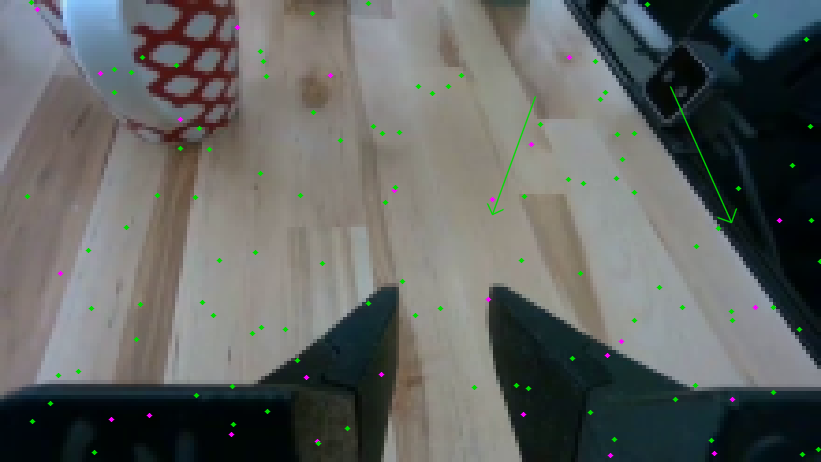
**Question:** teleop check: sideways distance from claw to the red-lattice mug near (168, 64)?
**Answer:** That's 11.8 centimetres left.

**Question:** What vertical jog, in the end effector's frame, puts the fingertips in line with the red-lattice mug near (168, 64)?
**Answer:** Should be 6.4 centimetres up.

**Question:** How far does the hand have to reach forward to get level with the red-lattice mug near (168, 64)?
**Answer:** Roughly 9.8 centimetres ahead of the tips.

